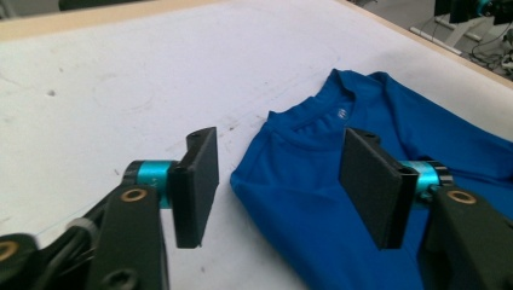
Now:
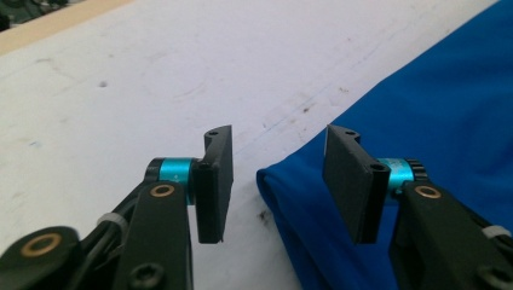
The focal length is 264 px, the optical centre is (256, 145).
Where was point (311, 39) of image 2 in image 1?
[238, 79]
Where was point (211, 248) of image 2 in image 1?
hidden
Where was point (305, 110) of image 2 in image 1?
[231, 129]
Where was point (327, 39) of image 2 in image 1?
[250, 81]
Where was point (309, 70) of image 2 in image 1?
[235, 101]
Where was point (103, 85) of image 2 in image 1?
[52, 93]
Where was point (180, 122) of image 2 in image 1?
[128, 130]
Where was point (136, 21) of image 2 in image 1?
[87, 44]
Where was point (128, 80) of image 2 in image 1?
[79, 92]
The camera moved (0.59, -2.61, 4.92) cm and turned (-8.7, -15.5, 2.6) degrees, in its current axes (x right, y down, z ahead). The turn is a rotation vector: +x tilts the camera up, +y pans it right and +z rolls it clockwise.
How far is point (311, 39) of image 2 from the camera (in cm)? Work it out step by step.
Match in image 1: (238, 79)
Lens distortion: small
With the camera's turn undone = (238, 79) rotated by (8.7, 15.5, -2.6) degrees = (307, 32)
Disparity in y = 32 - 39 = -7 px, too small to triangulate
Depth by eye ≈ 21.2 cm
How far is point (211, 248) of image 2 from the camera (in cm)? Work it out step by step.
Match in image 1: hidden, so can't triangulate
Depth by eye ≈ 13.0 cm
